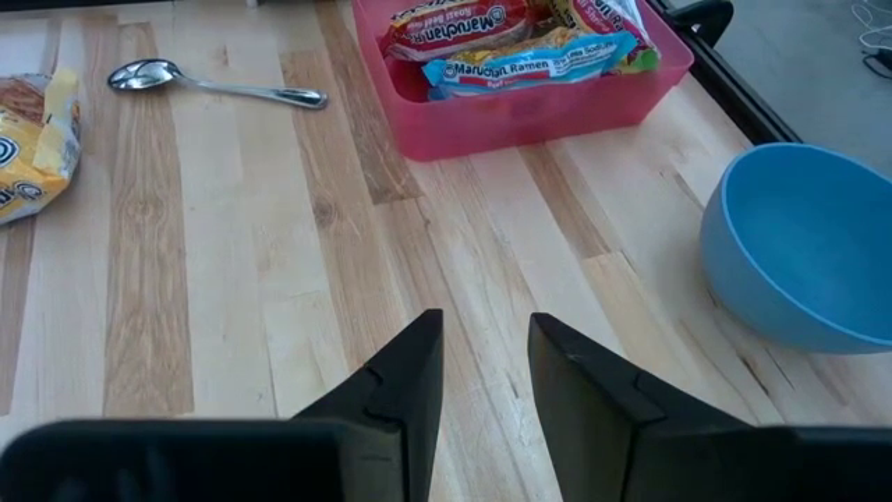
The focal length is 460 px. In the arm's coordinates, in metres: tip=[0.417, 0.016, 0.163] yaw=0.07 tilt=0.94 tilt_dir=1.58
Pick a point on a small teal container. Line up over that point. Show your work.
Small teal container: pixel (797, 216)
Spot straight below the gripper: (436, 455)
Error right in the image: about 0.268 m
Error up in the image: about 0.167 m
Image right, in the arm's axes = (cos(yaw), sin(yaw)) = (cos(0.07), sin(0.07)) = (0.998, 0.070)
Image up, in the arm's axes = (-sin(yaw), cos(yaw)) = (-0.070, 0.998)
Move = error right * image right + error up * image up = 0.268 * (0.998, 0.070) + 0.167 * (-0.070, 0.998) = (0.256, 0.185) m
Target = tip + move = (0.417, 0.016) + (0.256, 0.185) = (0.673, 0.201) m
Distance to move = sqrt(0.256^2 + 0.185^2) = 0.316 m
Lined up before moving (within 0.02 m)? 0.316 >= 0.02, so no
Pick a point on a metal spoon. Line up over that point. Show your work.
Metal spoon: pixel (144, 74)
Spot straight below the gripper: (436, 455)
Error right in the image: about -0.249 m
Error up in the image: about 0.279 m
Image right, in the arm's axes = (cos(yaw), sin(yaw)) = (cos(0.07), sin(0.07)) = (0.998, 0.070)
Image up, in the arm's axes = (-sin(yaw), cos(yaw)) = (-0.070, 0.998)
Move = error right * image right + error up * image up = -0.249 * (0.998, 0.070) + 0.279 * (-0.070, 0.998) = (-0.268, 0.261) m
Target = tip + move = (0.417, 0.016) + (-0.268, 0.261) = (0.149, 0.277) m
Distance to move = sqrt((-0.268)^2 + 0.261^2) = 0.374 m
Lined up before moving (within 0.02 m)? 0.374 >= 0.02, so no
